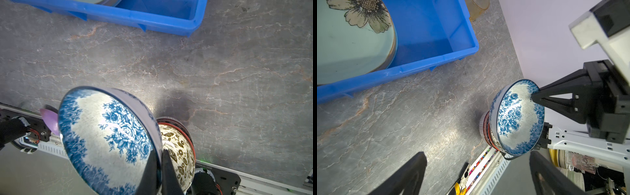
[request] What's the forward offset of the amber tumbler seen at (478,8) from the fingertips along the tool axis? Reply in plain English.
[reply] Something like 31.2cm.
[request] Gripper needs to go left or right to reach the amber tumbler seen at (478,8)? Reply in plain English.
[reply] For the amber tumbler seen at (478,8), it's right.
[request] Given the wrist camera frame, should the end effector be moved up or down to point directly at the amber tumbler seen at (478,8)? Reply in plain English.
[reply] Up from the camera's view.
